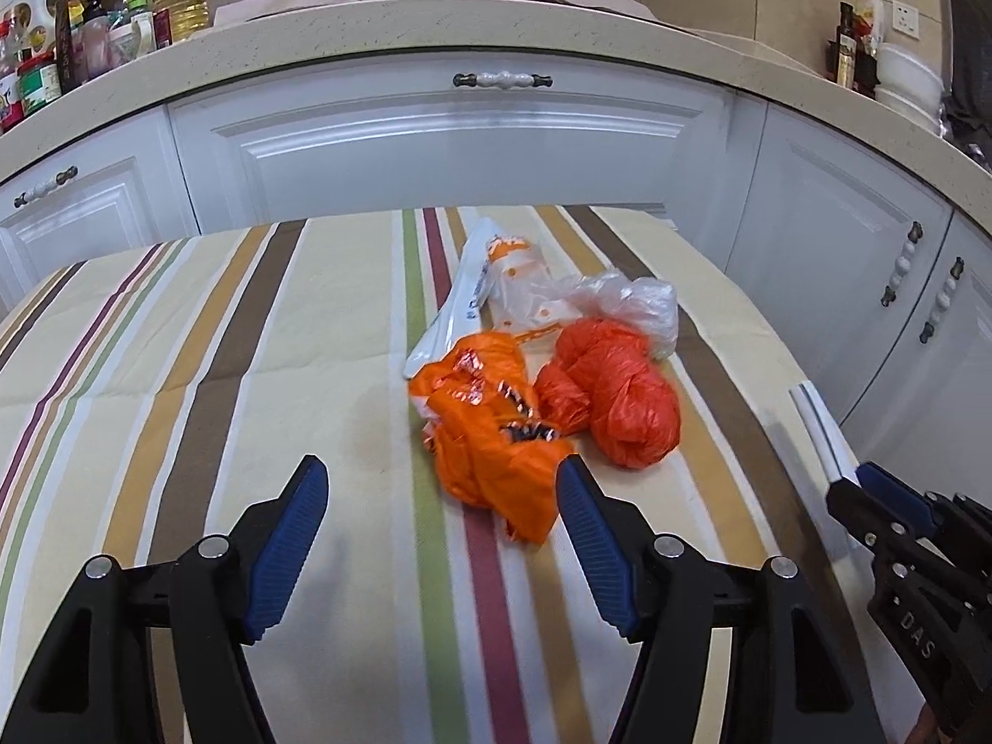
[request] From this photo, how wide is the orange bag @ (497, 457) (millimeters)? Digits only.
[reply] 47
